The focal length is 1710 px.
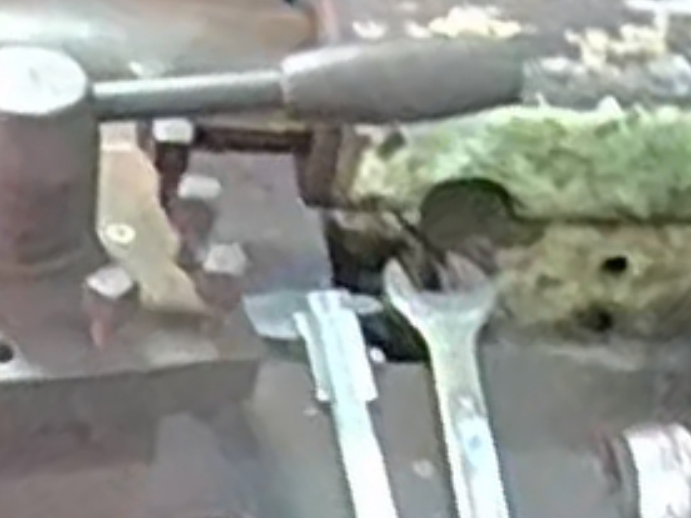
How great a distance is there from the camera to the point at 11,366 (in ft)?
1.84

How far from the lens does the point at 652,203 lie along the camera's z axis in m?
0.82

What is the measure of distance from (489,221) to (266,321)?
0.463 ft

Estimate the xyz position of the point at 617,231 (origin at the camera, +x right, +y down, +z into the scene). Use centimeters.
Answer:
(13.1, -1.3, 83.9)

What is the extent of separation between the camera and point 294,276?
0.92 meters

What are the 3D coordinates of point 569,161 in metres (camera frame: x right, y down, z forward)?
(0.102, -0.044, 0.795)

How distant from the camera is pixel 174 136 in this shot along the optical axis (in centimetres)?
62.1

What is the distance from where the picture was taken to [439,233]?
33.78 inches

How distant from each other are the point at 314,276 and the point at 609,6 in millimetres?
222

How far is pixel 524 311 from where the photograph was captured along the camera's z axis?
2.891 feet

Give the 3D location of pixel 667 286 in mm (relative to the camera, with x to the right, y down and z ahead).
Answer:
(161, 14, 869)

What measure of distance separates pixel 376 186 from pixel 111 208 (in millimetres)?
182

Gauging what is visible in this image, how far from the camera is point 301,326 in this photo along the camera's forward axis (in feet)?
2.47

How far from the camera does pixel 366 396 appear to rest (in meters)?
0.73

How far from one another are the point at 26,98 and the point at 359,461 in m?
0.23

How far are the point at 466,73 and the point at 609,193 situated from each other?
259mm

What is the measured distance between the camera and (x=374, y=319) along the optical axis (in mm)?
762

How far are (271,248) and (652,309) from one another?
0.20 meters
